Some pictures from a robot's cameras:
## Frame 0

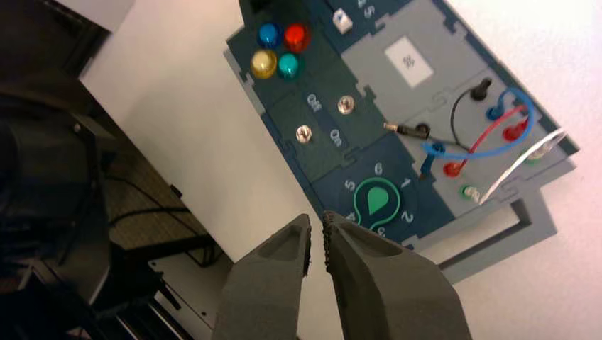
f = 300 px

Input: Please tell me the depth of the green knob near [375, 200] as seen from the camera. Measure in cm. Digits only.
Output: 27.3
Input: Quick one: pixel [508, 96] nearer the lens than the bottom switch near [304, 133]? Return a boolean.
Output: True
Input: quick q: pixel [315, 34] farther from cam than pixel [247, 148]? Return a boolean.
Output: False
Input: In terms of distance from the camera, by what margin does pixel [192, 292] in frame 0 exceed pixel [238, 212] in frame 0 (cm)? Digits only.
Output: 13.5
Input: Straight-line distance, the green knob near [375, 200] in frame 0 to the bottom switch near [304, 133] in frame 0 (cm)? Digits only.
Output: 10.5
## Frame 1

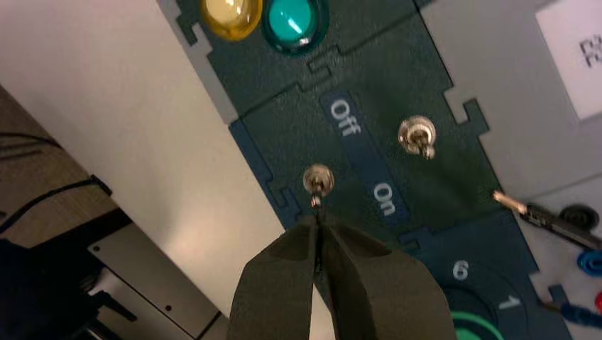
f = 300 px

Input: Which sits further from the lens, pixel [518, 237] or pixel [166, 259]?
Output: pixel [166, 259]
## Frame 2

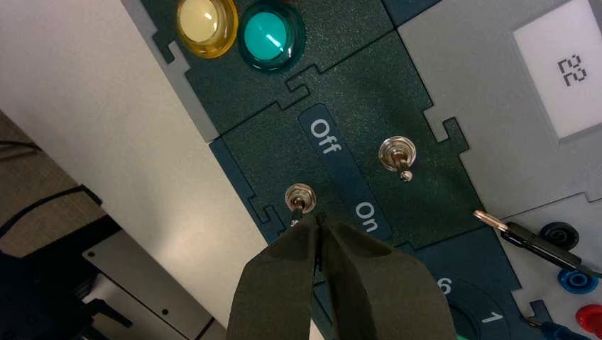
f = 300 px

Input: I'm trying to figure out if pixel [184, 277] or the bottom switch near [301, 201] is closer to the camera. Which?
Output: bottom switch near [301, 201]
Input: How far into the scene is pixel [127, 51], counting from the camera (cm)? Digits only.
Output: 25.7
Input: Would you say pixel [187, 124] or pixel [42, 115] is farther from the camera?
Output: pixel [42, 115]
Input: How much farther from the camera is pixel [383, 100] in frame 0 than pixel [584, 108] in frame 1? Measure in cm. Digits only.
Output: 17.4
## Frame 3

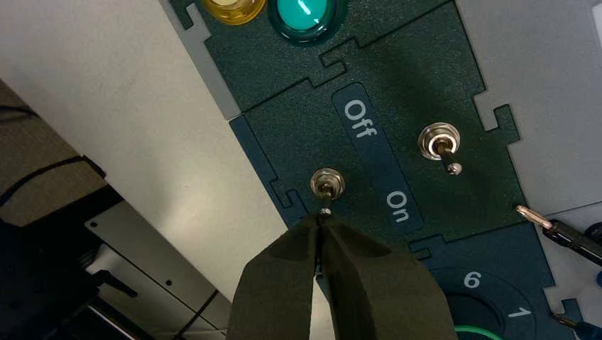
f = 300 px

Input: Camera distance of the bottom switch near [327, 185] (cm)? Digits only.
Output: 14.7
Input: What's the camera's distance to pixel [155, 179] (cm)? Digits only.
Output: 28.8
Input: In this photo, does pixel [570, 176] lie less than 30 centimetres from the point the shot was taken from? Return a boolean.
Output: True
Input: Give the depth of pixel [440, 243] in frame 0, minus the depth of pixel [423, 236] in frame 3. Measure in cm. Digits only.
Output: 16.9
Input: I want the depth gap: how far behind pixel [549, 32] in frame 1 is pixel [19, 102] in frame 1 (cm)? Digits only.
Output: 19.6
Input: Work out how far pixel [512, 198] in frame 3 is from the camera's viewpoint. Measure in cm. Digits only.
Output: 13.1
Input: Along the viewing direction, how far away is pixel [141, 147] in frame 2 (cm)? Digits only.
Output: 28.1
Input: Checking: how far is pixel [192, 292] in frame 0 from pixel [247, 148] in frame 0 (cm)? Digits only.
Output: 32.4
